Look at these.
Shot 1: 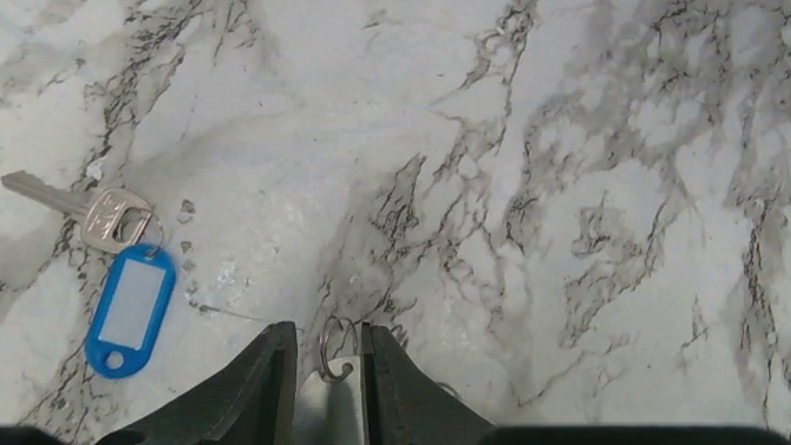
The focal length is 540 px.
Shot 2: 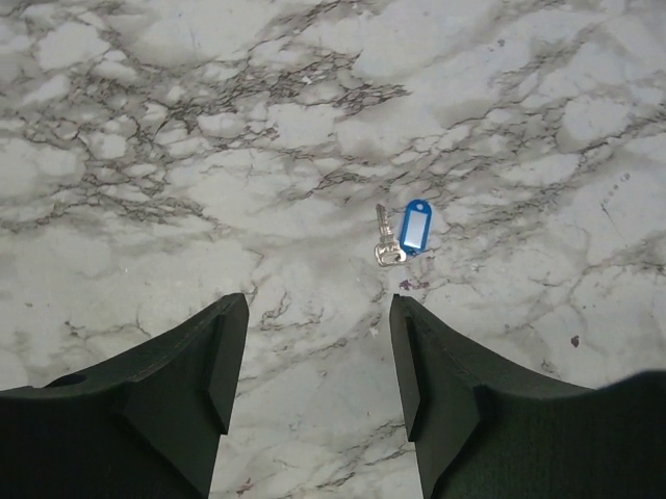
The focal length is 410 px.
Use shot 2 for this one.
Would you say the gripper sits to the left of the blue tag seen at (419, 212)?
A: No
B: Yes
B: Yes
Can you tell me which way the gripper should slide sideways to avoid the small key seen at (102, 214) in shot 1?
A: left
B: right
B: right
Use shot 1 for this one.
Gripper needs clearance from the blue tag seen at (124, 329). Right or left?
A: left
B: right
B: right
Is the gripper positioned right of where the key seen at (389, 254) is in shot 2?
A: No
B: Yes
A: No
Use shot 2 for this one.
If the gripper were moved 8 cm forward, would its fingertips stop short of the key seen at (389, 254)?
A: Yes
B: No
A: Yes
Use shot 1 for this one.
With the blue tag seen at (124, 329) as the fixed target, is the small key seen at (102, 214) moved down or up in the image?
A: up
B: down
B: down
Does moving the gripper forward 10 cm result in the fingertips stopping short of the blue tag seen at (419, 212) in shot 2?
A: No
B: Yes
B: Yes
